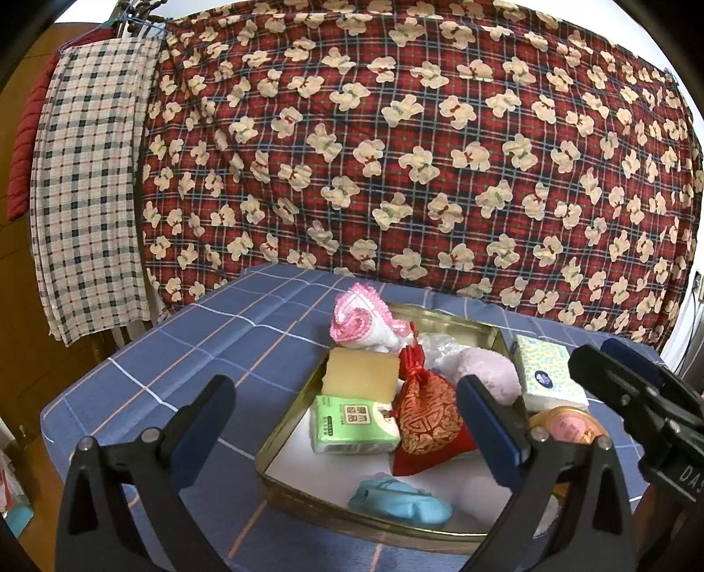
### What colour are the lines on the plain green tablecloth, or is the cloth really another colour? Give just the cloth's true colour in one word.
Blue

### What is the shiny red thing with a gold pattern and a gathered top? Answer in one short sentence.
It is a red drawstring pouch with a gold design.

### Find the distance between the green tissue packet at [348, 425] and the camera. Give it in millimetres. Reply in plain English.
195 millimetres or so.

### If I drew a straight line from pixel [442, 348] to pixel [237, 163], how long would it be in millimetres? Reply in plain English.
It comes to 574 millimetres.

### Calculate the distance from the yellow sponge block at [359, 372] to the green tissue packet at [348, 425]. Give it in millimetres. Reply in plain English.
47 millimetres or so.

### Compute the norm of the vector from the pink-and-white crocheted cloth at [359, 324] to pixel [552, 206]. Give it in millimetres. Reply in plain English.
My estimate is 477 millimetres.

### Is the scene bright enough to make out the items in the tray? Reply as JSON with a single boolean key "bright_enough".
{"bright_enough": true}

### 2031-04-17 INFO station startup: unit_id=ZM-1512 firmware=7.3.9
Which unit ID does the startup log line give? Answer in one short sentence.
The unit ID is ZM-1512.

